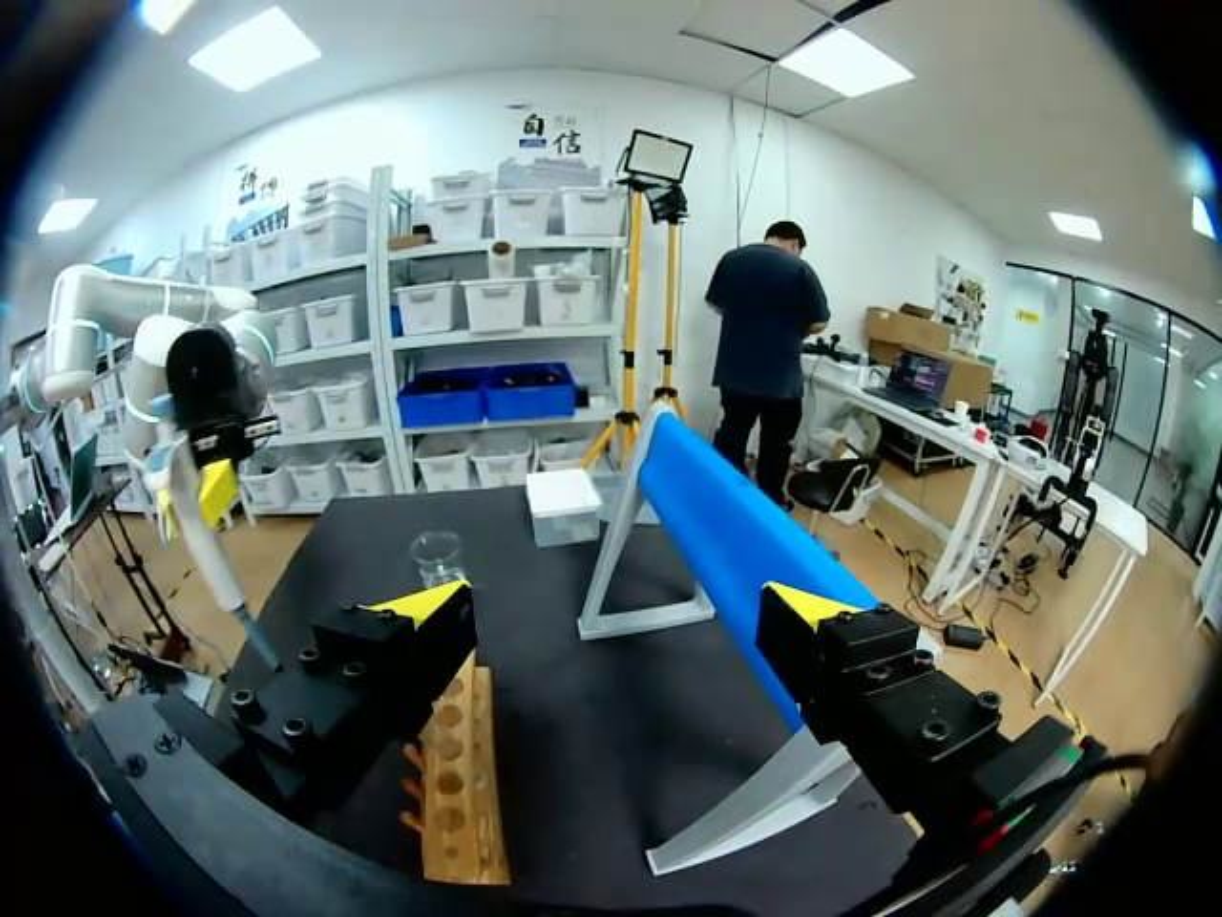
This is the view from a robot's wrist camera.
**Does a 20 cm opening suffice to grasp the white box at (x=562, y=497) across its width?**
Yes

